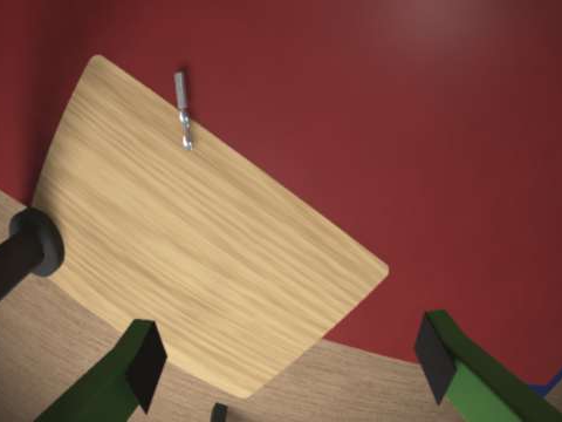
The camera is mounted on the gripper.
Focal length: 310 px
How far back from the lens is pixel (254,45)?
248 mm.
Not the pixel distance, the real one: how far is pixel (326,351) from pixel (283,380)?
259 mm.
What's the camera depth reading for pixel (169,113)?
269 mm.
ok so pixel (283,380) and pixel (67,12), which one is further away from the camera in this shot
Pixel (283,380).
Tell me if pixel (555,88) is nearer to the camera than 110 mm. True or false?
False.
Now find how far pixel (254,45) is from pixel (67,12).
212 mm.
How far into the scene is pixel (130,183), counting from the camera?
293 mm.
